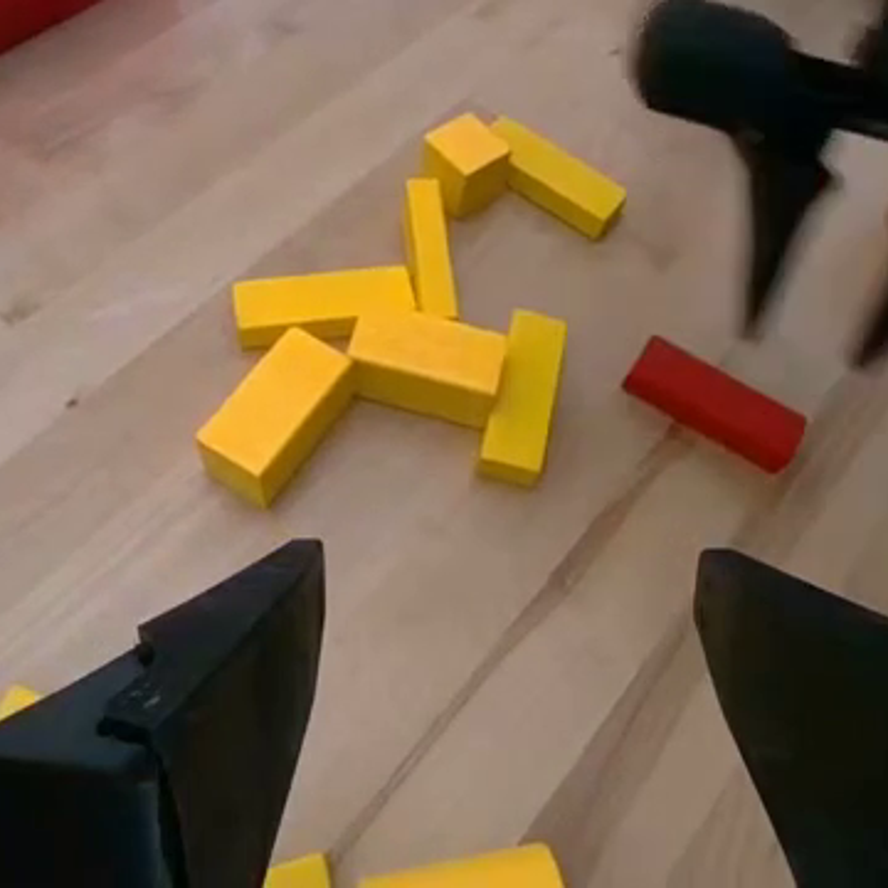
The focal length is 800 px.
Is the red block located at 728,410's width under 0.06 m? True or false?
true
How wide is the yellow block located at 262,432, so I know how far to open the claw? (in metres)
About 0.037 m across.
What's your best estimate of how long the yellow block located at 262,432 is? (in metres)
About 0.066 m, I think.
The red block located at 728,410 — how long is it? (in metres)
It measures roughly 0.074 m.
How far back from the lens is the red block located at 728,410? (in metres)
Maybe 0.336 m.
Could you work out the distance between the red block located at 728,410 and the yellow block located at 262,432? (in metres)
Roughly 0.192 m in a straight line.
